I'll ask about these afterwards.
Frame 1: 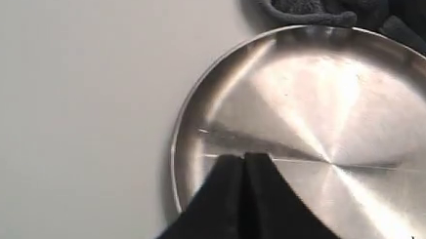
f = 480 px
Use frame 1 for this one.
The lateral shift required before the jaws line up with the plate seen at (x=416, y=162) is 14.2 cm right.
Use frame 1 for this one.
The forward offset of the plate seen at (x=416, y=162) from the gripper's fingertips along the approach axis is 24.2 cm.
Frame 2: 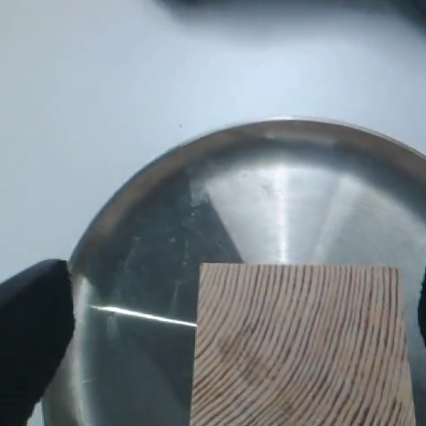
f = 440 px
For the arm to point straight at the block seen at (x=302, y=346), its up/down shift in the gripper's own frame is 3.9 cm down.
